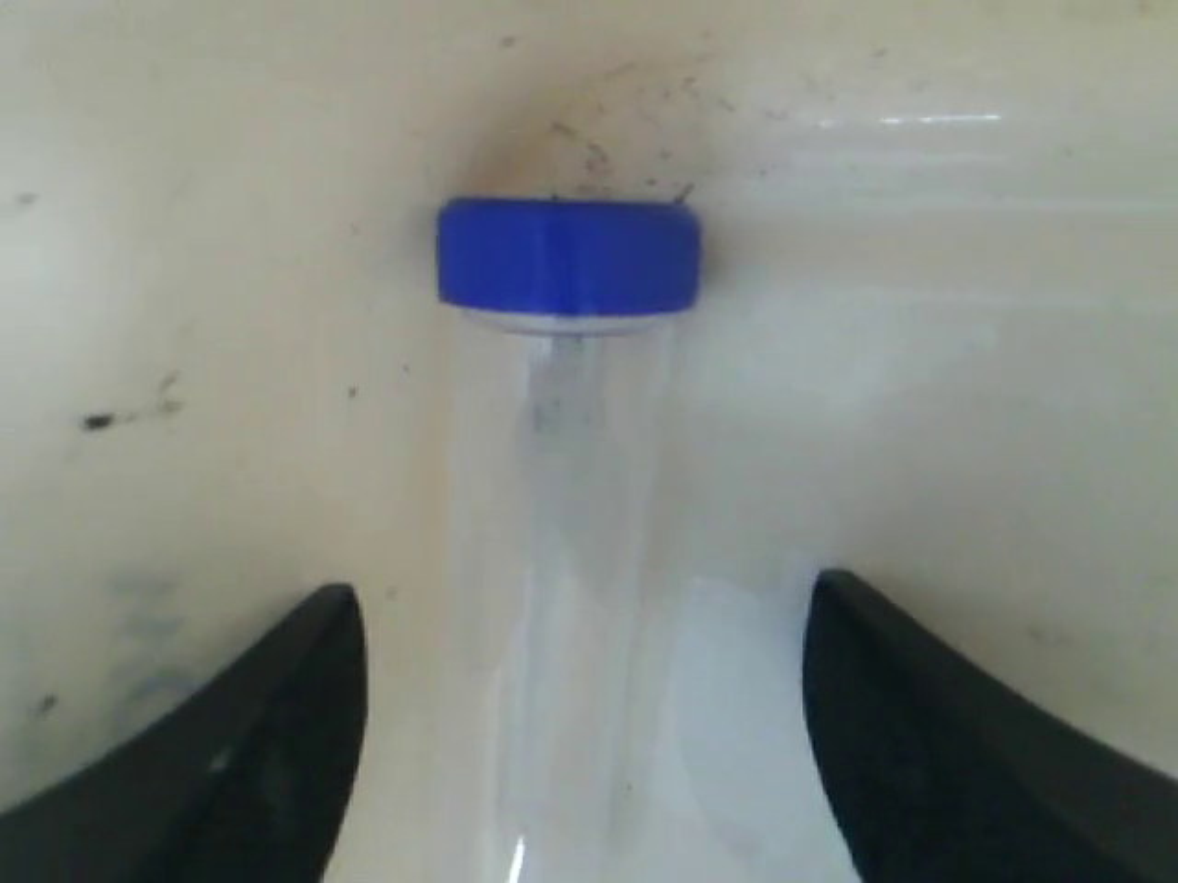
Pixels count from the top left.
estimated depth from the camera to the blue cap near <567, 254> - 9.6 centimetres.
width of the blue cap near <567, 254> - 1.2 centimetres.
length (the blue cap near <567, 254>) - 3.1 centimetres.
